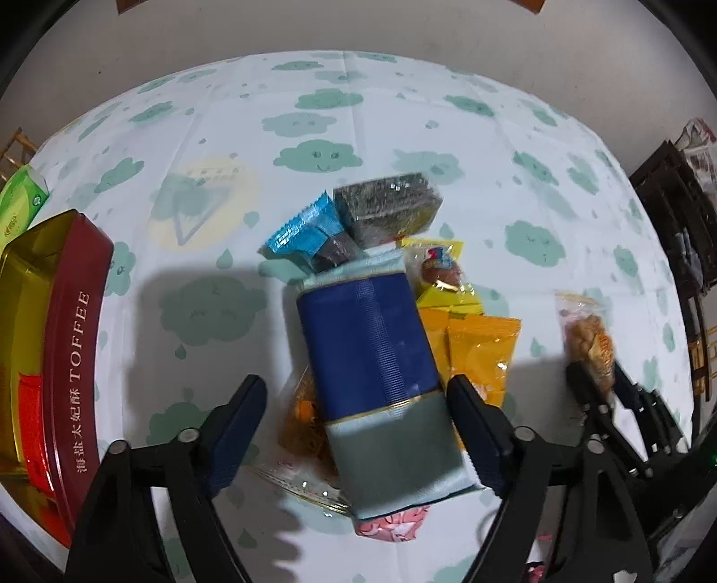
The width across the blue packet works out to five centimetres.
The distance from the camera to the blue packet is eleven centimetres.
